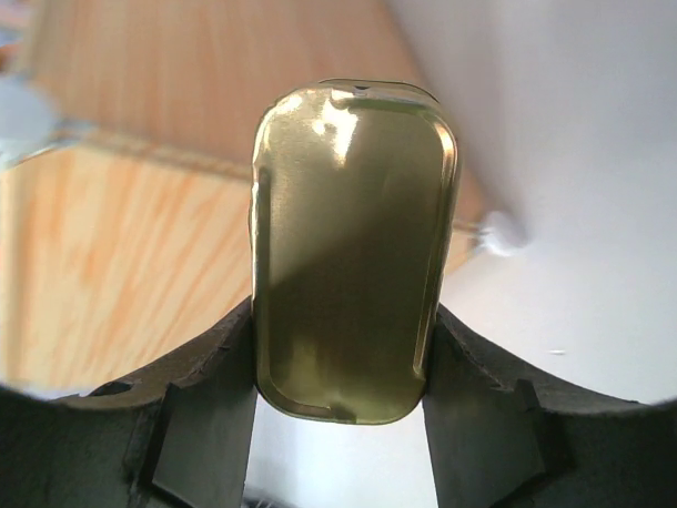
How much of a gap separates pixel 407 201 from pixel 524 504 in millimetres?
66

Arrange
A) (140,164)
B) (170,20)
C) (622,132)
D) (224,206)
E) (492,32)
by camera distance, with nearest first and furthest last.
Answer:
1. (140,164)
2. (224,206)
3. (170,20)
4. (622,132)
5. (492,32)

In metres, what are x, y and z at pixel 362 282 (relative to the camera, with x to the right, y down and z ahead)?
(0.006, 0.007, 0.112)

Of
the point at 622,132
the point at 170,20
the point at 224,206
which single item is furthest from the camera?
the point at 622,132

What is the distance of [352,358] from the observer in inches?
4.70

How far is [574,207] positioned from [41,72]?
0.318 meters

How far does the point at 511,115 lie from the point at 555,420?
354 mm

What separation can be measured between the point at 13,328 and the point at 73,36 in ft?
0.670

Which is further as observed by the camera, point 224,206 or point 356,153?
point 224,206

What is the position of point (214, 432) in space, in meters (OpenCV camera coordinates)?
(-0.025, 0.036, 0.086)

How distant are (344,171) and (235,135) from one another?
0.143m

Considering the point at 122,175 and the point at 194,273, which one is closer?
the point at 122,175

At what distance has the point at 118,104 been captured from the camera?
197 mm

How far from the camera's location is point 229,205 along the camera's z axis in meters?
0.236

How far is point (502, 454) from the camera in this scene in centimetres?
6.9

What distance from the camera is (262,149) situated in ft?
0.343

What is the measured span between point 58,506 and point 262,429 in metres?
0.658

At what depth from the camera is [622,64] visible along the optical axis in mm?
288

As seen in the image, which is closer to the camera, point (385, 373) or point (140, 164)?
point (385, 373)

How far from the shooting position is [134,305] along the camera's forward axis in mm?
303

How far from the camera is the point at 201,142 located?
0.696 feet

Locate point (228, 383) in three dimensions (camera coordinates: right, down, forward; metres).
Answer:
(-0.024, 0.029, 0.096)

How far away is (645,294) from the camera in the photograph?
0.847ft
